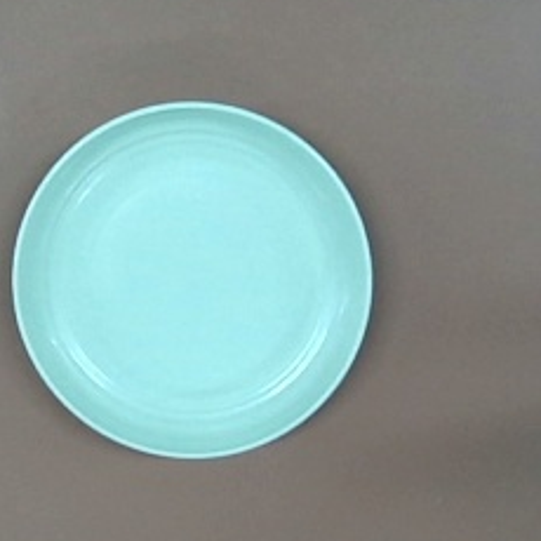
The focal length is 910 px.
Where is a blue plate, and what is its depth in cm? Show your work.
Pixel: (191, 271)
Edges: (66, 154), (319, 407)
Apparent size = √((319 - 66)² + (407 - 154)²) = 358 px
Actual size ≈ 19.8 cm
Distance from the camera = focal length · actual size / apparent size = 910 · 19.8 / 358 = 50.3 cm
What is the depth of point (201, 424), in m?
0.534
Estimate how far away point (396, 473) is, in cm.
55.2
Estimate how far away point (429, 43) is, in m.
0.498
